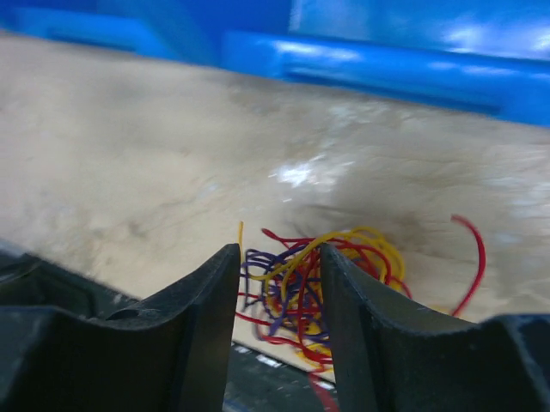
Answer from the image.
**Question:** Work out how far the blue bin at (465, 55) is from the camera's viewpoint. Roughly is fine.
**Answer:** 10cm, roughly.

**Question:** Left or right: where is the blue bin relative to the jaws?
**Answer:** That's right.

